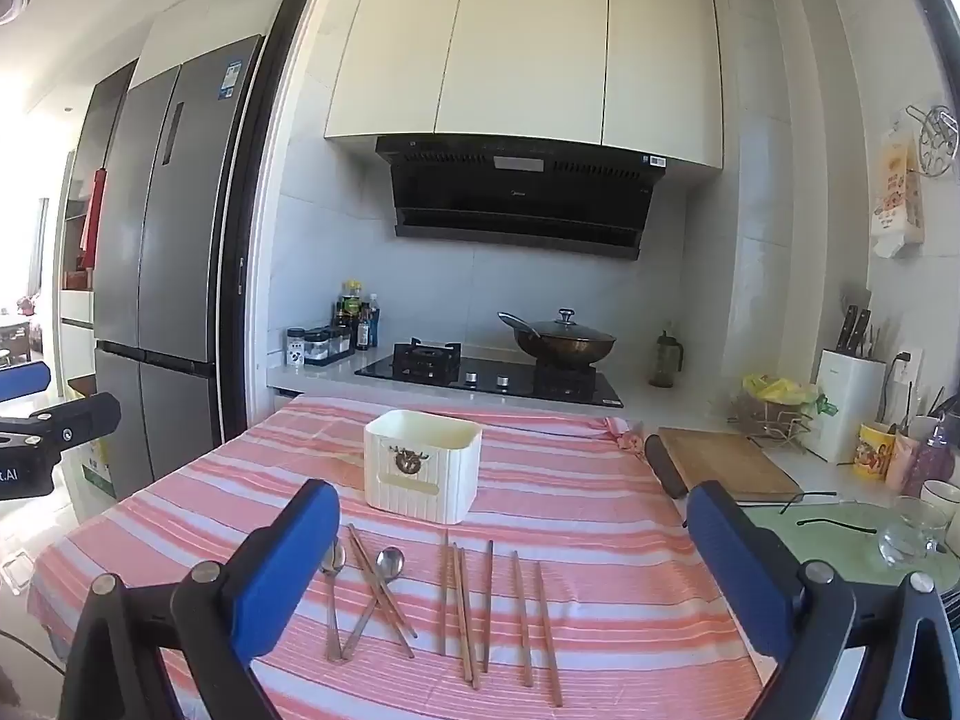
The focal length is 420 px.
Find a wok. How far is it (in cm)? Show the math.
Pixel: (562, 343)
Edges: (515, 338), (615, 338)
Apparent size = 615 - 515 = 100 px
Actual size ≈ 30.0 cm
Distance = focal length × actual size / apparent size = 420 × 30.0 / 100 = 126.0 cm
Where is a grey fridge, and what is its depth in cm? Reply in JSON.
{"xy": [160, 427], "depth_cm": 107.7}
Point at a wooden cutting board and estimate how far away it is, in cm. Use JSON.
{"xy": [731, 458], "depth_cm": 71.2}
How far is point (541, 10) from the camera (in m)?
1.031
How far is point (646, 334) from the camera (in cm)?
153.9
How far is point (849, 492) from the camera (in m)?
0.603
